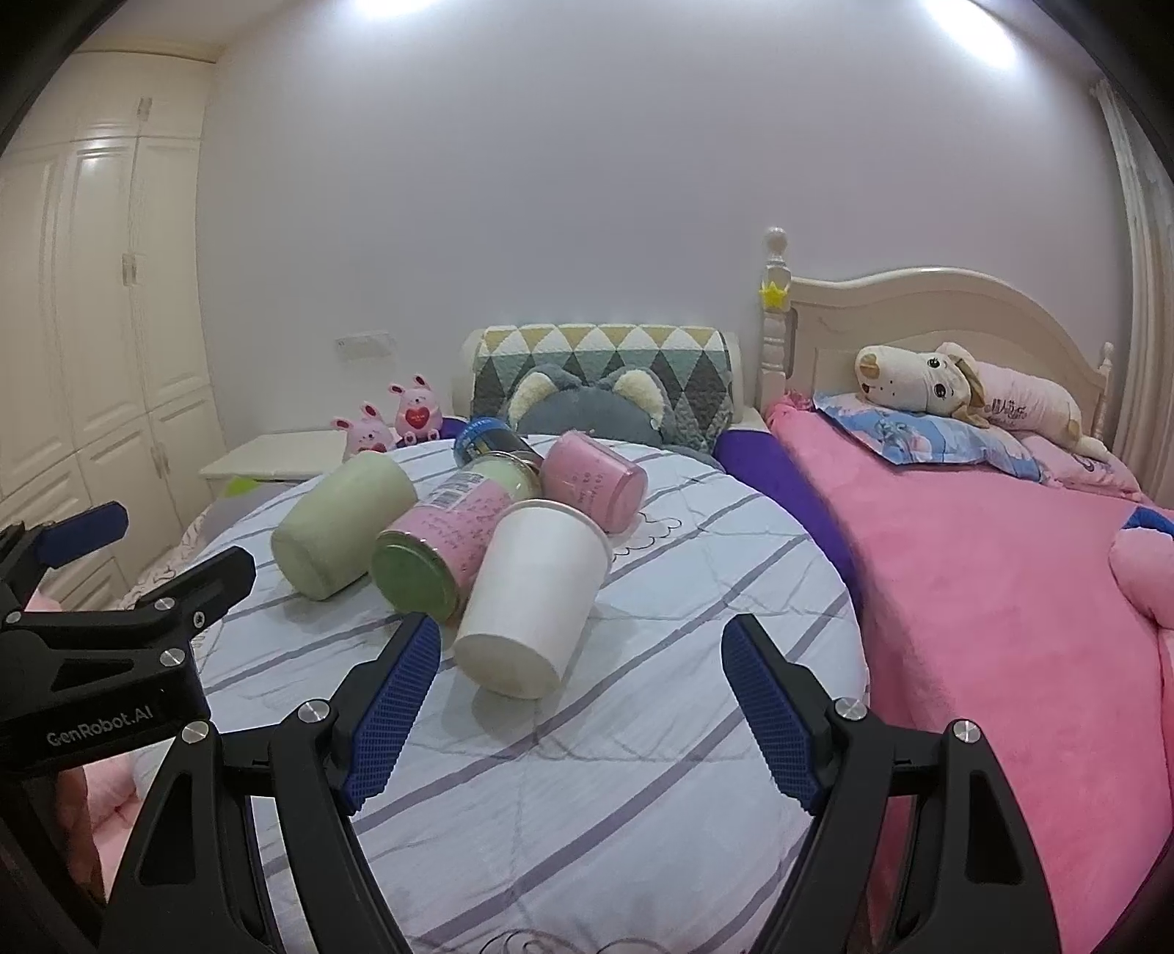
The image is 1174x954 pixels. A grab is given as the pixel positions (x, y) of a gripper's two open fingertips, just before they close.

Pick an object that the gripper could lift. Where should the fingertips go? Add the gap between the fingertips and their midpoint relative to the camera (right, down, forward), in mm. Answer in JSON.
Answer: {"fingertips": [[464, 591], [611, 605]], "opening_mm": 78, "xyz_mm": [-22, 49, 226]}

